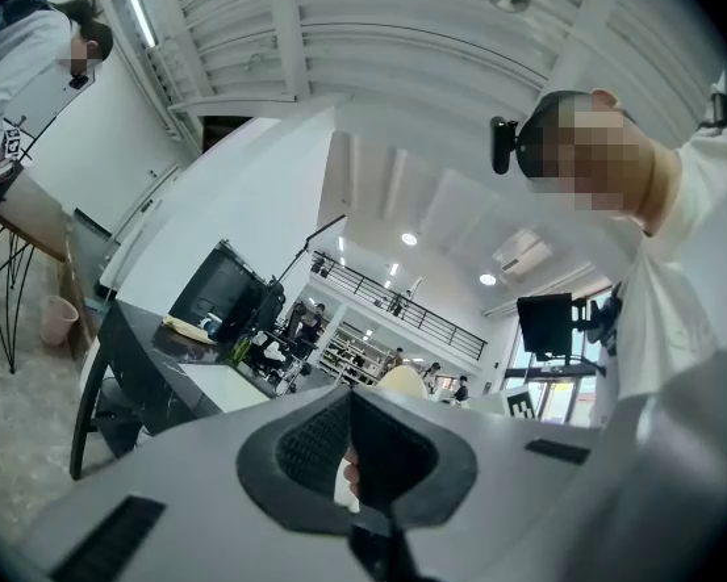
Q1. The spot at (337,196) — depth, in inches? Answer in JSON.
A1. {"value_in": 300.1}

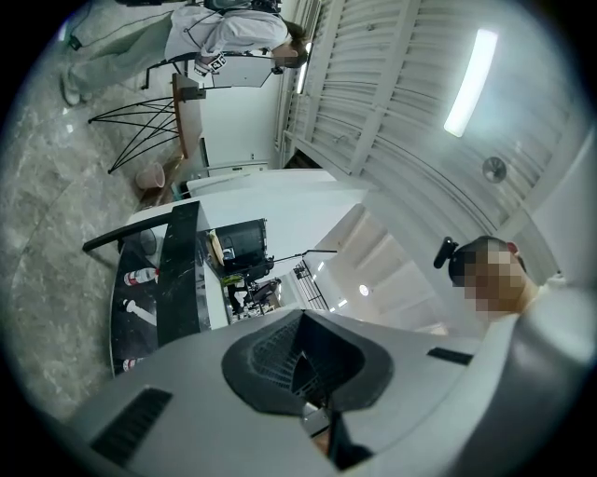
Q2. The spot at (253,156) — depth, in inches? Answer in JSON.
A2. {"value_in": 170.0}

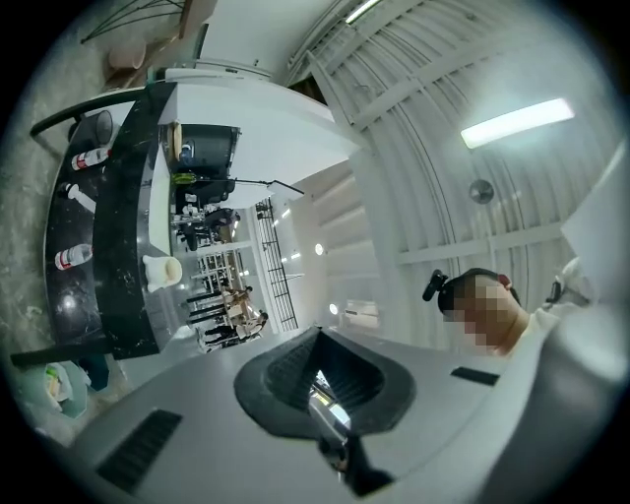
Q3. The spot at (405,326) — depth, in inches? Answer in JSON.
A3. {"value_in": 67.3}

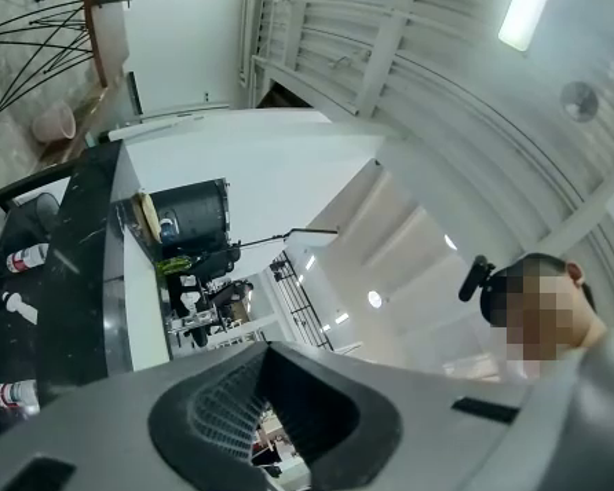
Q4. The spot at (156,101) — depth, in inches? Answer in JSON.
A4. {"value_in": 122.8}

